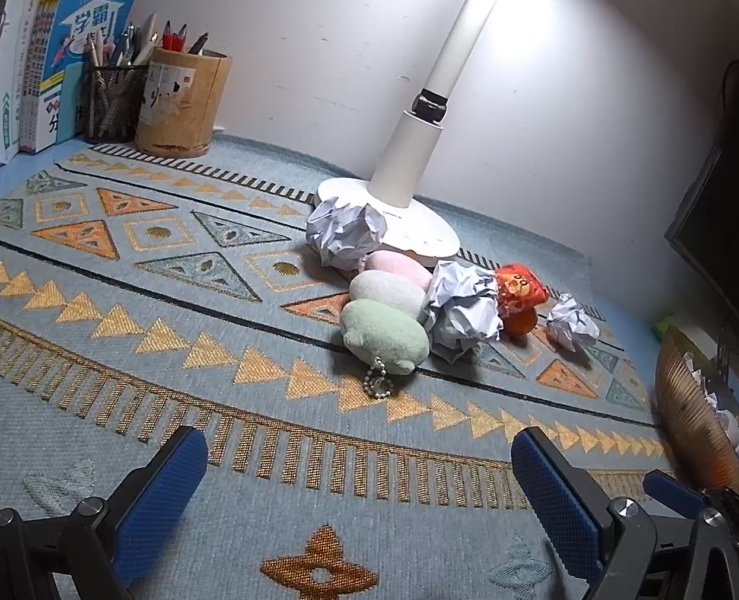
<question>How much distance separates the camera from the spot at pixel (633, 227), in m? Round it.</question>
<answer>0.47 m</answer>
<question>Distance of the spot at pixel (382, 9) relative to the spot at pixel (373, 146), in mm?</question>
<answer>178 mm</answer>
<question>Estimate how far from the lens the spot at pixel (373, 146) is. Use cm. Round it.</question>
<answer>42 cm</answer>
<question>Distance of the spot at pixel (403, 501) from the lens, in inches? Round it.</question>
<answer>6 in</answer>
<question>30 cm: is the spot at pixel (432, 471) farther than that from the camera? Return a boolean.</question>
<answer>False</answer>
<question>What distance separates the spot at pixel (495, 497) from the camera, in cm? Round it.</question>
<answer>16 cm</answer>
